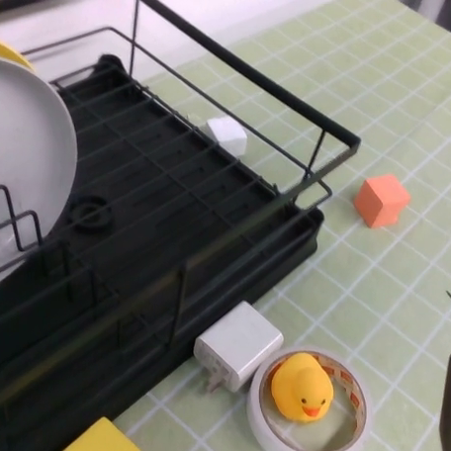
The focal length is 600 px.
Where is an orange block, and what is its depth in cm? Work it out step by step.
Position in the image: (381, 201)
Opposite edges: (366, 179), (396, 222)
Size in pixels = sqrt((396 - 366)**2 + (222 - 179)**2) = 52 px
Physical size ~ 5.5 cm
Depth = focal length * physical size / size in pixels = 600 * 5.5 / 52 = 63.5 cm
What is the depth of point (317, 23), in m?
0.899
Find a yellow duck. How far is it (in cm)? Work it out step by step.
Position in the image: (300, 387)
Opposite edges: (279, 362), (321, 416)
Size in pixels = sqrt((321 - 279)**2 + (416 - 362)**2) = 68 px
Physical size ~ 5.0 cm
Depth = focal length * physical size / size in pixels = 600 * 5.0 / 68 = 44.1 cm
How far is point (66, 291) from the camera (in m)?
0.468
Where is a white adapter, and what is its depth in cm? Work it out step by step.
Position in the image: (237, 344)
Opposite edges: (210, 372), (262, 317)
Size in pixels = sqrt((262 - 210)**2 + (372 - 317)**2) = 76 px
Physical size ~ 5.9 cm
Depth = focal length * physical size / size in pixels = 600 * 5.9 / 76 = 46.6 cm
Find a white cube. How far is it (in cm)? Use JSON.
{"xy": [225, 134], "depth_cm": 64.4}
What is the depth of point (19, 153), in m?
0.436
